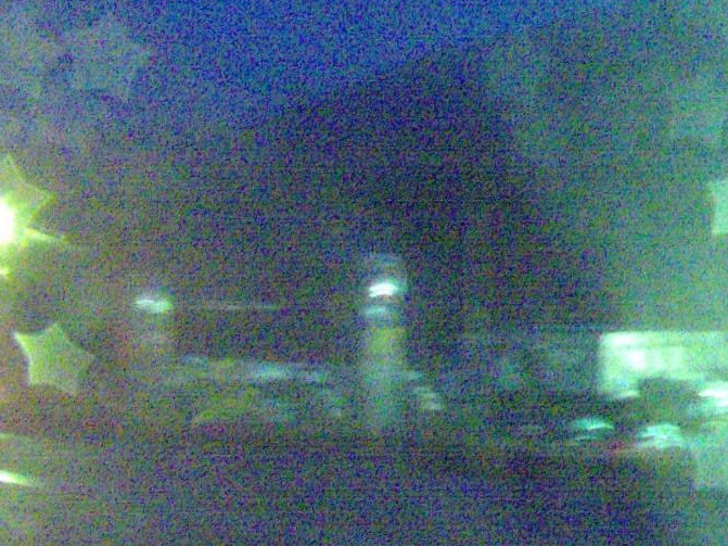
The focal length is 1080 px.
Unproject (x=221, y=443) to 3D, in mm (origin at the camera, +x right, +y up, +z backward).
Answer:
(-1626, -1917, -12616)

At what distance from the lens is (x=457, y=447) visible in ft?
36.2

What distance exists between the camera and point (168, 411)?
626 inches

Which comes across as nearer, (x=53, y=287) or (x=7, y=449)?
(x=7, y=449)

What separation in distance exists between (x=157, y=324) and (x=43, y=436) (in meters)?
32.4

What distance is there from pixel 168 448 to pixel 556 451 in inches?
167

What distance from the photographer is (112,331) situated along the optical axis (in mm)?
79441

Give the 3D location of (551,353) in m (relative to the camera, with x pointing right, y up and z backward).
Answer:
(12.87, -5.33, -73.14)

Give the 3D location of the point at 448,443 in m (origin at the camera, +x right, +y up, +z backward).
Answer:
(0.91, -1.77, -11.50)

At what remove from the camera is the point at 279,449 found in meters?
12.1

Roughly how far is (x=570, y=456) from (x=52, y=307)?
66.0m

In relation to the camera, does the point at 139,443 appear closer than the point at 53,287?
Yes

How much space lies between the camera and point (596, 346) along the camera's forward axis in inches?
2805

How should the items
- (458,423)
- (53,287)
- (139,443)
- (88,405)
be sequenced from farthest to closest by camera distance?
(53,287)
(88,405)
(139,443)
(458,423)

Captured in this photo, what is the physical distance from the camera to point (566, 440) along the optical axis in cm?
1070

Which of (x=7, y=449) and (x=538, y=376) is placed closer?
(x=7, y=449)

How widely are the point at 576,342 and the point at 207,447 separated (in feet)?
201

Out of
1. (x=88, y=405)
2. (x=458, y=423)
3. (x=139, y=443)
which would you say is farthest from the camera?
(x=88, y=405)

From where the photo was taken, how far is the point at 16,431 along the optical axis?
13.8 meters

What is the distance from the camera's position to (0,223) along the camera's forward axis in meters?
71.5

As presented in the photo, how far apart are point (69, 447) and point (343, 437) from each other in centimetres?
293

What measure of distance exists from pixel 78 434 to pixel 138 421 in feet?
2.41

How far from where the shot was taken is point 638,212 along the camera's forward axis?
30.0 meters
